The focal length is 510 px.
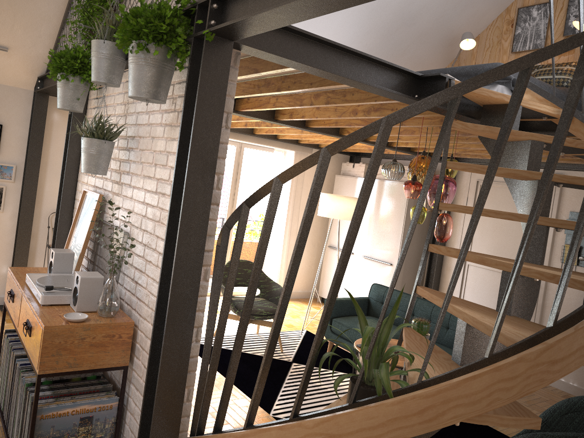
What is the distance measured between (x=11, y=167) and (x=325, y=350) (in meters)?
3.94

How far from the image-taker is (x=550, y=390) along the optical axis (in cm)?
535

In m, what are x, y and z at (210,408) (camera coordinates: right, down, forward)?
(-0.62, 1.60, 3.84)

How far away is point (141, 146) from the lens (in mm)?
2861

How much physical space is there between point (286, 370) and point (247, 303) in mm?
2956

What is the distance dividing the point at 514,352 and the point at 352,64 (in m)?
1.59

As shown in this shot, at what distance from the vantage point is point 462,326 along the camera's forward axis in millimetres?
2189

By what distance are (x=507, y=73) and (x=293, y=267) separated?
1032 millimetres

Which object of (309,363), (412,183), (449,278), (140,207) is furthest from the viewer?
(449,278)

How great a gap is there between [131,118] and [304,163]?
5.02ft

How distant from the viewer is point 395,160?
13.7 ft

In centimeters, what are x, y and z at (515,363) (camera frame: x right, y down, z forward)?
(74, 55, 167)

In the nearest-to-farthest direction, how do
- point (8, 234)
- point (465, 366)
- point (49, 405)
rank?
1. point (465, 366)
2. point (49, 405)
3. point (8, 234)

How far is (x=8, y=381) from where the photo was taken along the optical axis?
3.01m

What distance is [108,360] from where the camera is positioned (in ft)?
8.34

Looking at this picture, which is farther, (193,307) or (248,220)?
(248,220)

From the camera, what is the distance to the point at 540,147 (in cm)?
281

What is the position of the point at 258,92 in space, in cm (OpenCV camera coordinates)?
(-24, -75, 362)

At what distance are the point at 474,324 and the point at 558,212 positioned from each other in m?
4.17

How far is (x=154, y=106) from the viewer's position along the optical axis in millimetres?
2756

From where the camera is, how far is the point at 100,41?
283cm

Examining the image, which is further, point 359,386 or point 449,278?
point 449,278

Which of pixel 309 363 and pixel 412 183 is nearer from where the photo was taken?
pixel 309 363
